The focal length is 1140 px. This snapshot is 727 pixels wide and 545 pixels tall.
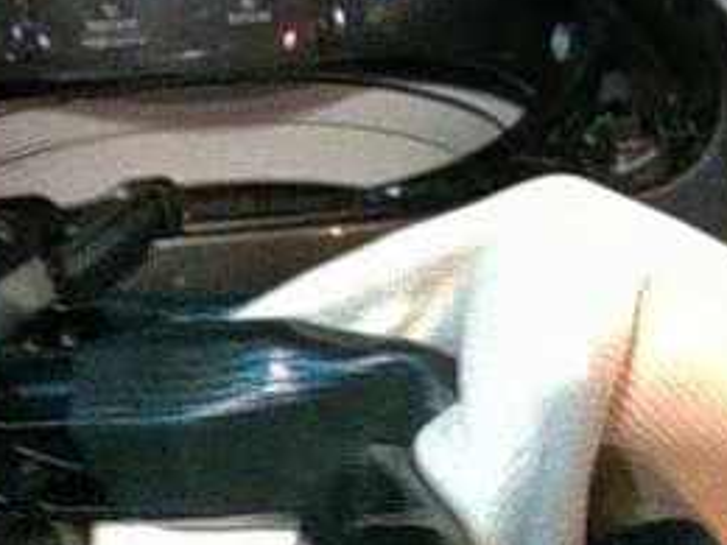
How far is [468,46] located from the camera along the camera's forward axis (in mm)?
692

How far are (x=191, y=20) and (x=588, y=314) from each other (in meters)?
0.682

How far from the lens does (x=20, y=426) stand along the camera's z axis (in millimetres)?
144

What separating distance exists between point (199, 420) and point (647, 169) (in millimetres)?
317

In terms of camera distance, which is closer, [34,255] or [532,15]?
[34,255]

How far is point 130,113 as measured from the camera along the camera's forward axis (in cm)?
82.2

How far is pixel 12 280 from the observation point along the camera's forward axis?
0.507 ft

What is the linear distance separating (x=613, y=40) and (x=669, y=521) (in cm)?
48.7

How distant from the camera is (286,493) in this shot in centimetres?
13.0

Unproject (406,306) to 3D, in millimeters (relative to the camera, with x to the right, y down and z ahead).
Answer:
(5, 4, 126)

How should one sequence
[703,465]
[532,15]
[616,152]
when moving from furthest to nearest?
[532,15]
[616,152]
[703,465]

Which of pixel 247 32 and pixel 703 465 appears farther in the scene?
pixel 247 32

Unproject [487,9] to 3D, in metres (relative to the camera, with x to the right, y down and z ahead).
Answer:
(0.073, -0.151, 0.679)

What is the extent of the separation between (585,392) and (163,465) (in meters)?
0.070

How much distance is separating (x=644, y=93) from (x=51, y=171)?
48.6 cm

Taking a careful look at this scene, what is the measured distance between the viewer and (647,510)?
7.7 cm

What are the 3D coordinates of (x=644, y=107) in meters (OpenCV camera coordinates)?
(0.114, -0.066, 0.467)

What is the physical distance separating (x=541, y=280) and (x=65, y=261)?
88 mm

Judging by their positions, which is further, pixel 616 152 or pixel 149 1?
pixel 149 1

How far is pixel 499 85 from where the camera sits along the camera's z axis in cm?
66.5

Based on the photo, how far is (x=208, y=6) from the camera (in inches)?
29.06

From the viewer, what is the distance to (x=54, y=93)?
31.00 inches

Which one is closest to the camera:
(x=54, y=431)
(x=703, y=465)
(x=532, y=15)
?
(x=703, y=465)
